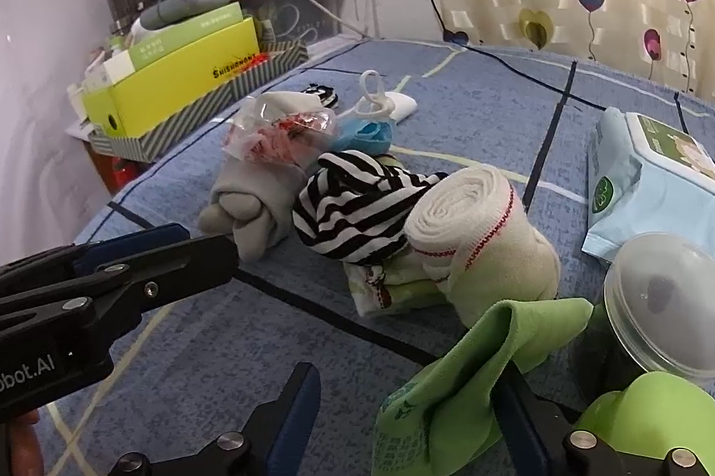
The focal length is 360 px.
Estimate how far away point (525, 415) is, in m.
0.085
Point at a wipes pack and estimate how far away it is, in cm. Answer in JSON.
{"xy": [650, 177], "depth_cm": 14.9}
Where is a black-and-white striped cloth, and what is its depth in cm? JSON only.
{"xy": [353, 206], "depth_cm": 15.6}
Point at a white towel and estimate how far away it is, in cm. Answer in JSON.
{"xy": [474, 238], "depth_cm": 11.5}
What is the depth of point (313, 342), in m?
0.172
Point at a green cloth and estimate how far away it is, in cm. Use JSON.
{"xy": [435, 424], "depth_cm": 11.1}
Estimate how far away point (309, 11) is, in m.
0.538
